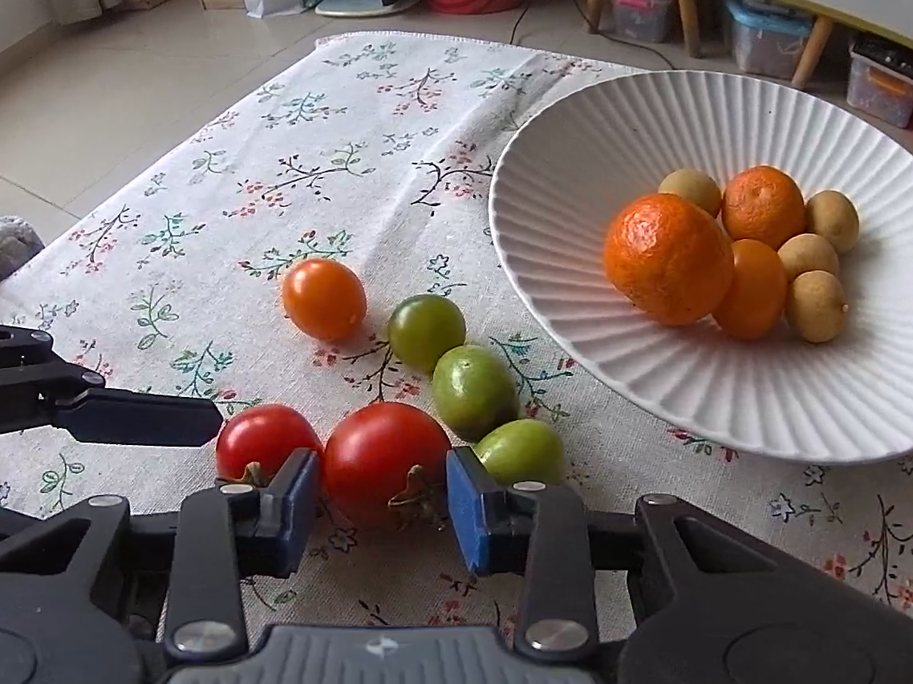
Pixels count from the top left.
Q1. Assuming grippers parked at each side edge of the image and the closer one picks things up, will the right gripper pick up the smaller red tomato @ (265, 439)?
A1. No

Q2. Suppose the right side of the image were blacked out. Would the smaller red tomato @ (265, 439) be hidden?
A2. No

